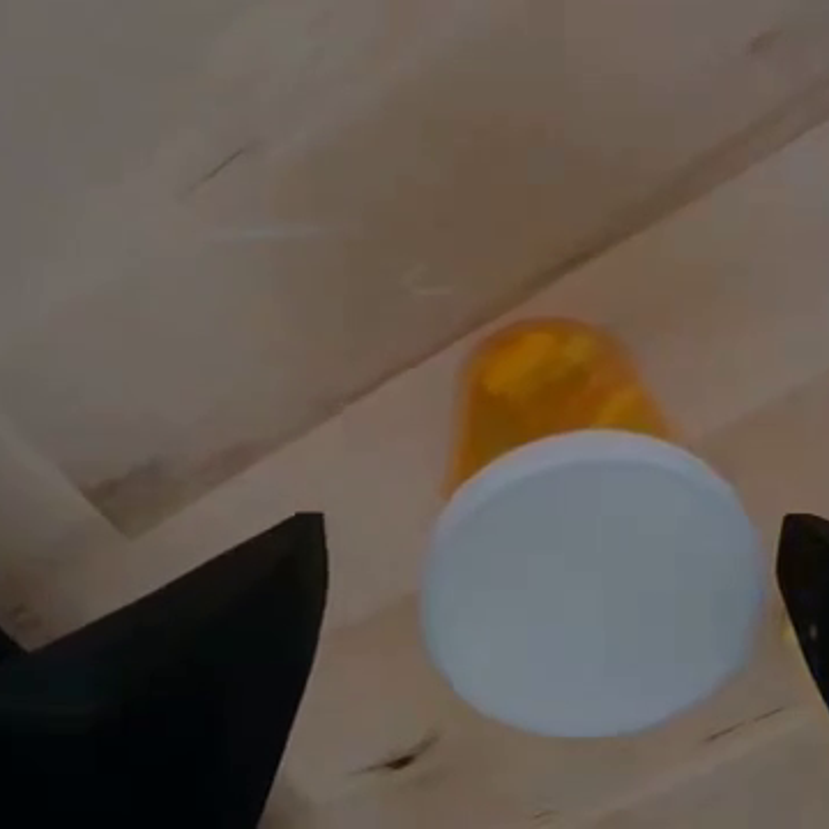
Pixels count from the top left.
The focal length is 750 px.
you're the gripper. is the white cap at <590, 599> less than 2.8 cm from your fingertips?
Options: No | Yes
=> Yes
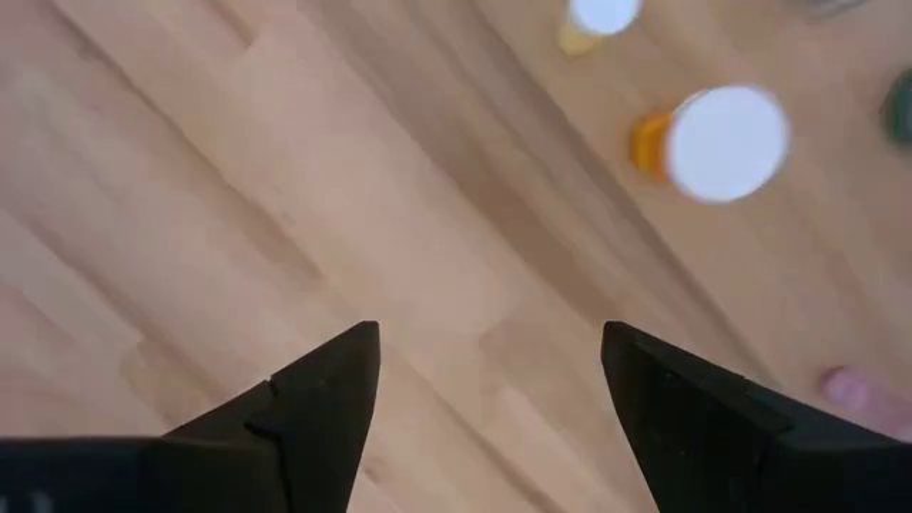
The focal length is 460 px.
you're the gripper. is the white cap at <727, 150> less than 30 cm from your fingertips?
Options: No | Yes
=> Yes
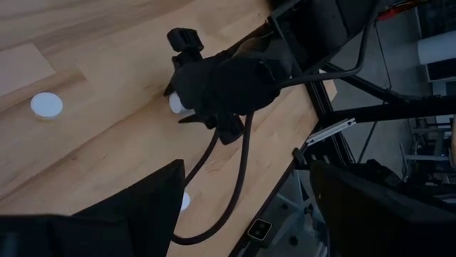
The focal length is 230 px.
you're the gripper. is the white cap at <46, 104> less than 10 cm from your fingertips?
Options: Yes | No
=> No
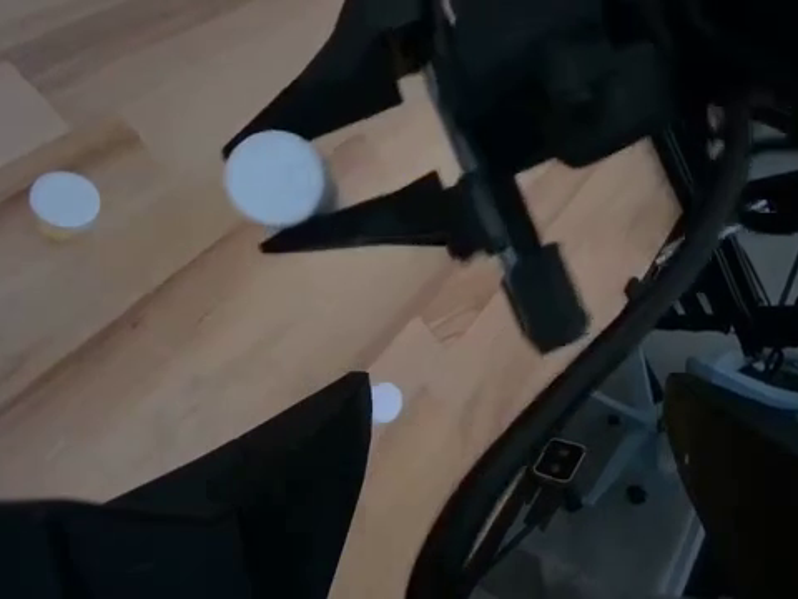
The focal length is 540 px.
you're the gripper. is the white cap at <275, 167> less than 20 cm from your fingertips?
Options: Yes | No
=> Yes
